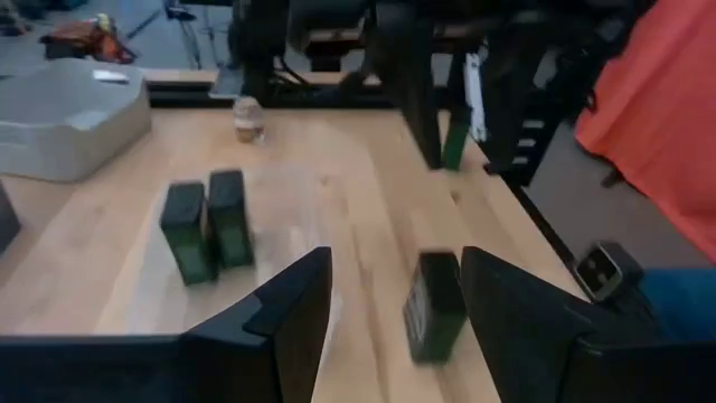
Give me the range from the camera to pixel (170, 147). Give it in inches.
Roughly 20.7 inches from the viewpoint.
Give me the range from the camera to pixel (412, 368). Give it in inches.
Roughly 11.8 inches from the viewpoint.
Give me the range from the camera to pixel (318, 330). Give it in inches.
Roughly 3.5 inches from the viewpoint.
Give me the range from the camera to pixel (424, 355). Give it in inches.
Roughly 11.5 inches from the viewpoint.
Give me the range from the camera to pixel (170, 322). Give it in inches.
Roughly 12.4 inches from the viewpoint.
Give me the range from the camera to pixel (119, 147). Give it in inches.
Roughly 19.8 inches from the viewpoint.
